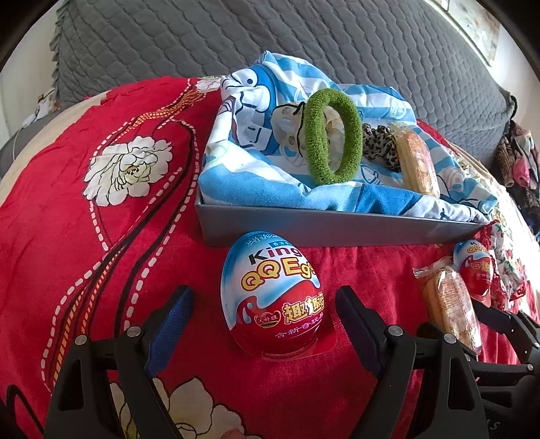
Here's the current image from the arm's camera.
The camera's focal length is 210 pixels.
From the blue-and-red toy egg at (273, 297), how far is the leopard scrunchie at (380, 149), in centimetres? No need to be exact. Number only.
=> 21
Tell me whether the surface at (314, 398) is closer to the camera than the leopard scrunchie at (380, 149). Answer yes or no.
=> yes
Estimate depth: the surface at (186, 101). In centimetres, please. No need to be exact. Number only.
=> 24
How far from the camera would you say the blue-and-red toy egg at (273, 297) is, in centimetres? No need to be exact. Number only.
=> 8
